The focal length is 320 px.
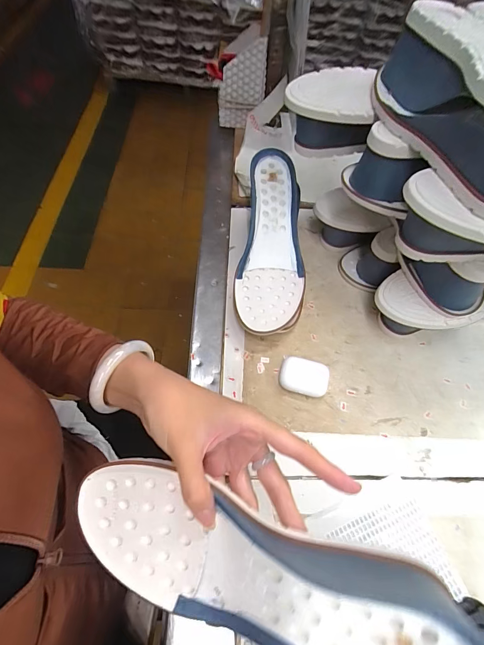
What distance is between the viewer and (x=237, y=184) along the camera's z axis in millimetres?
579

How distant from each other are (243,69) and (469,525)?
732 mm

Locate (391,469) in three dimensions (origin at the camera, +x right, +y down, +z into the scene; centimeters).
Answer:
(16.7, 16.5, 36.4)

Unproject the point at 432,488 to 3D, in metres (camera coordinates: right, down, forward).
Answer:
(0.208, 0.182, 0.354)

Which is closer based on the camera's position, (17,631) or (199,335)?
(17,631)

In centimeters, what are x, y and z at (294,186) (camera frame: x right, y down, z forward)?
(7.6, -19.7, 47.1)

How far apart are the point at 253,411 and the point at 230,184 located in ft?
1.588

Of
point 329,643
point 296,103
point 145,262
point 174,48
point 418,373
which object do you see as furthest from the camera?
point 174,48

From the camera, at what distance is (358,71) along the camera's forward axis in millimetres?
386

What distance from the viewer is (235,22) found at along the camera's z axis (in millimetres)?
1676

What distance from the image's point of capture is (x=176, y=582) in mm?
239

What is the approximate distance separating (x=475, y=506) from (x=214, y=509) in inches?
11.94

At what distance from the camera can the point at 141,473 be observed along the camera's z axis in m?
0.251

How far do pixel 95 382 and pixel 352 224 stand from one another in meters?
0.394

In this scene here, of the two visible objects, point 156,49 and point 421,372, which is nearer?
point 421,372

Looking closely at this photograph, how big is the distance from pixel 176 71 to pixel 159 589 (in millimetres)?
2573

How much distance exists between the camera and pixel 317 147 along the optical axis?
418 mm

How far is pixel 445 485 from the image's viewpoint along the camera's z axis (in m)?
0.357

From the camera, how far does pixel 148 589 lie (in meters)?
0.239

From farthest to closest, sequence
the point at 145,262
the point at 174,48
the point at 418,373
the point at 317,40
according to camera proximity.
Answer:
the point at 174,48 → the point at 317,40 → the point at 145,262 → the point at 418,373

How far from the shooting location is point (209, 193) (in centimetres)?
60.4

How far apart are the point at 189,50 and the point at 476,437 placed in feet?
8.138
